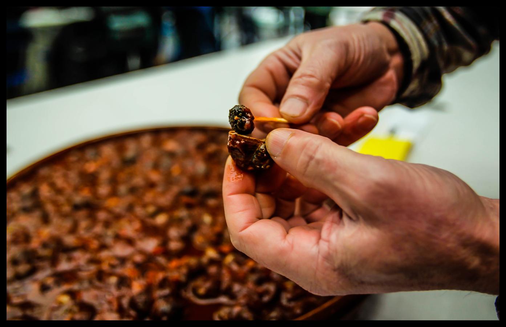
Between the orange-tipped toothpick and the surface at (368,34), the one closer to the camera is the orange-tipped toothpick.
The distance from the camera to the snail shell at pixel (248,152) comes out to 26 cm.
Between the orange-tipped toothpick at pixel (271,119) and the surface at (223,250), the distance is 12 cm.
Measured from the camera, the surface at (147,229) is 37 cm away.
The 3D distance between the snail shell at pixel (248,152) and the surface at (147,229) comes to 16 cm.
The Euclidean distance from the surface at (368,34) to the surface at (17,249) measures 34 cm.
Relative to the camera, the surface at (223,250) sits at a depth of 35 cm.
